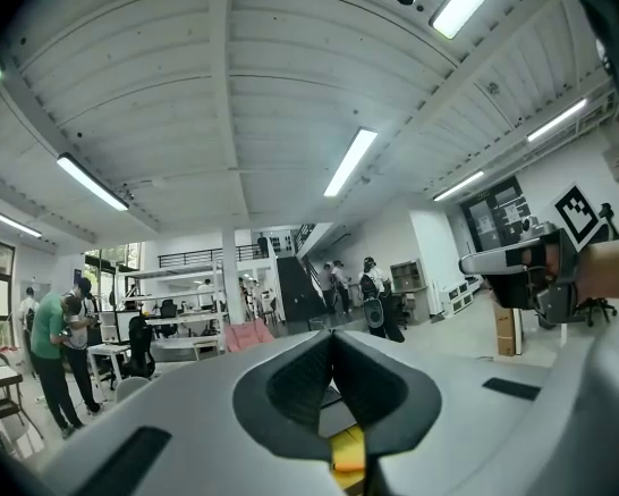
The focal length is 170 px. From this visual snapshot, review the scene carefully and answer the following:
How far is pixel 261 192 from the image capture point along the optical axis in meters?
2.867

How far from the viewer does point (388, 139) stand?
1928 millimetres

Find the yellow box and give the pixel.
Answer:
[347, 450]

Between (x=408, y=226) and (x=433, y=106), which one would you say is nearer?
(x=433, y=106)

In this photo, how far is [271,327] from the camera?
15.467 ft

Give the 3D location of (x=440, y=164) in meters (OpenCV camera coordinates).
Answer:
(2.438, -1.607, 2.488)

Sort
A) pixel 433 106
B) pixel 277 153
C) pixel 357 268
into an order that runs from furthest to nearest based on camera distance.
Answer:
pixel 357 268 > pixel 277 153 > pixel 433 106

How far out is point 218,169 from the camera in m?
2.112

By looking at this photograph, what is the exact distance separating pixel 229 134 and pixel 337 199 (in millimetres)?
2511

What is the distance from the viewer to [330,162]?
2.364 m

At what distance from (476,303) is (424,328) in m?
1.591

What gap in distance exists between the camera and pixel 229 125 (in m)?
1.296

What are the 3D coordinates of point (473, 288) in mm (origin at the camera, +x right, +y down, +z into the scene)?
(4418, 1160, 3401)

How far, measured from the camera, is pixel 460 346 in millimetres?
1613

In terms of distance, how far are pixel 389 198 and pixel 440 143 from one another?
1.842m

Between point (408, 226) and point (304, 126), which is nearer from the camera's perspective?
point (304, 126)

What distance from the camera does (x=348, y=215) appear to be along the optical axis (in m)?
4.113

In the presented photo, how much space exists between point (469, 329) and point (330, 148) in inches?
137.03
